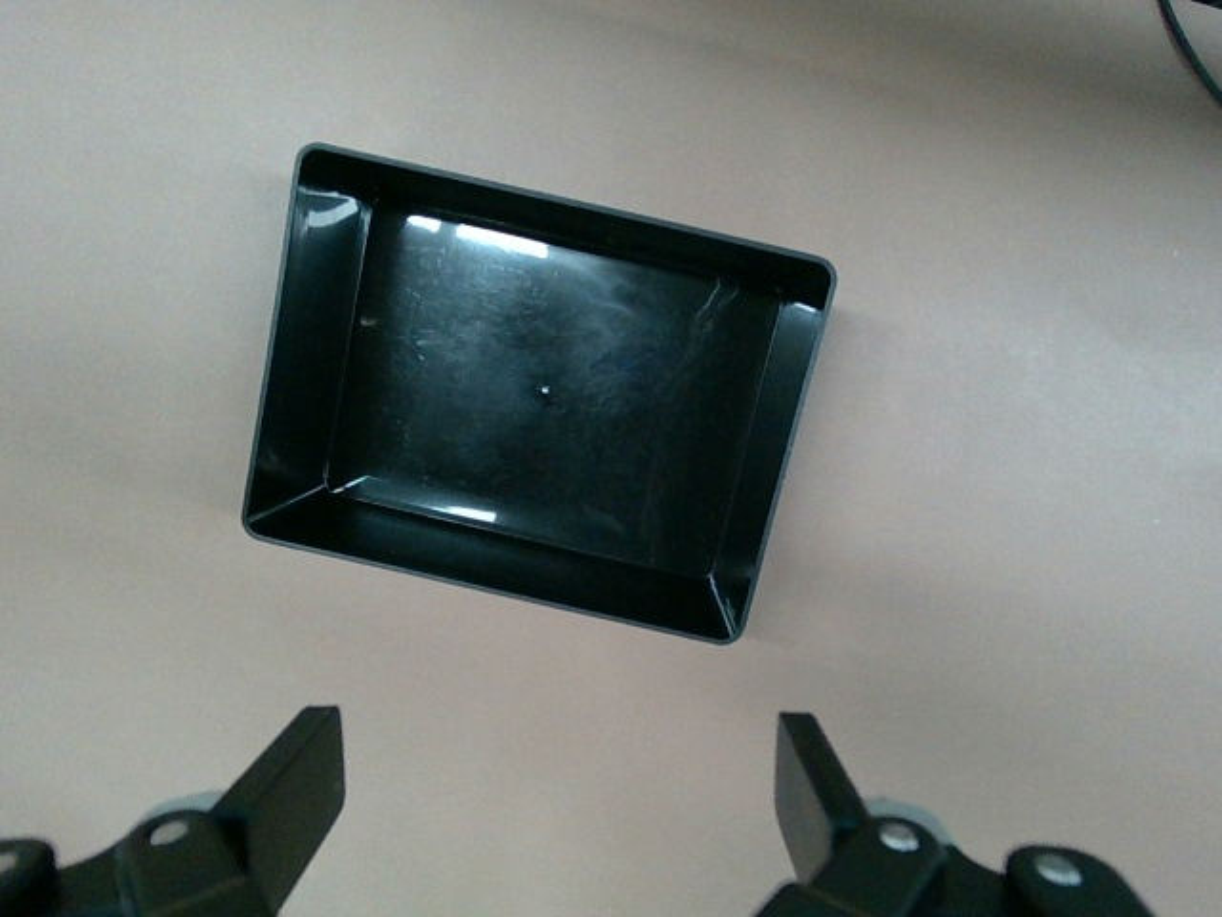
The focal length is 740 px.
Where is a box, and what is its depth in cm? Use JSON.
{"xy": [287, 440], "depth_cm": 48.8}
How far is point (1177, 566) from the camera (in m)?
0.548
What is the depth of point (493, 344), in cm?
53.9
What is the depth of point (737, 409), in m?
0.540
